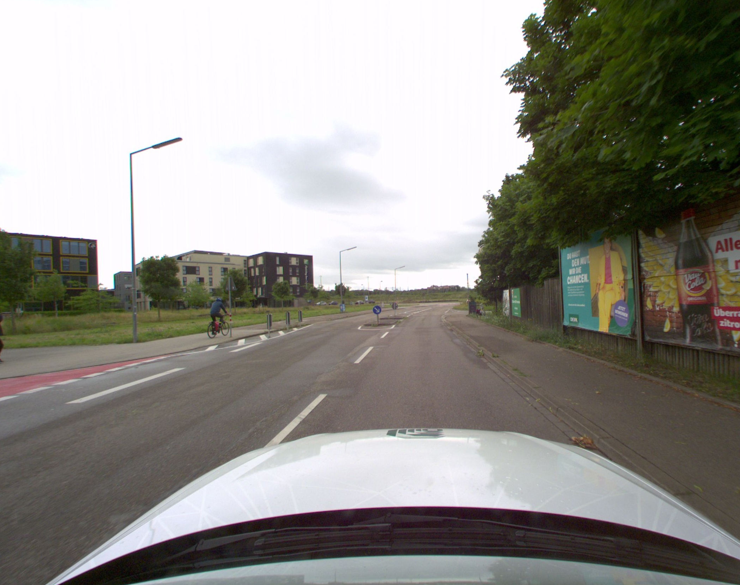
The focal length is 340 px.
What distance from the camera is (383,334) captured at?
1680cm

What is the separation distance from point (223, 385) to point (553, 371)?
6432mm

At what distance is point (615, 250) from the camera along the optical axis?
7138mm

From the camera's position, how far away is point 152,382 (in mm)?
7760

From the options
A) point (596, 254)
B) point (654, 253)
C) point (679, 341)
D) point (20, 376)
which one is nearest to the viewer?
point (679, 341)

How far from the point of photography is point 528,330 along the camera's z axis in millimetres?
12698

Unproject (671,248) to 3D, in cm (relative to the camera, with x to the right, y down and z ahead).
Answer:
(534, -76, 547)

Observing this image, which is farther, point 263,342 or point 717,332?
point 263,342

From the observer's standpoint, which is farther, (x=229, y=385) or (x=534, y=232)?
(x=229, y=385)

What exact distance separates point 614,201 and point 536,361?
140 inches

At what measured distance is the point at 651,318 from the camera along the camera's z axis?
19.9 ft

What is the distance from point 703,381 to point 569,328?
505cm

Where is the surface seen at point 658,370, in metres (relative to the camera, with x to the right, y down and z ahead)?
(5.10, 1.37, 5.47)

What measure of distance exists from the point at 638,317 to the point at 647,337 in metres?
0.44

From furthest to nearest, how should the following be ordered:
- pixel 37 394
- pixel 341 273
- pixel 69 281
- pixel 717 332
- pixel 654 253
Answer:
1. pixel 69 281
2. pixel 341 273
3. pixel 37 394
4. pixel 654 253
5. pixel 717 332

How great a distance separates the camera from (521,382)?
18.9ft

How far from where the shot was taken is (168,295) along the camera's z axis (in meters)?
38.3

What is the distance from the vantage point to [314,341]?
1458 cm

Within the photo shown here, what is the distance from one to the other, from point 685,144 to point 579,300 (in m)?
8.04

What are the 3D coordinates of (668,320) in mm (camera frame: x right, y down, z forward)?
(5428, 497, 5604)

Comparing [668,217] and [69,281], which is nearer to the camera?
[668,217]

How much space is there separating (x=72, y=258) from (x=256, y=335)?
79.9m

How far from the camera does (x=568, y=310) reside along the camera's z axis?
9.67 meters
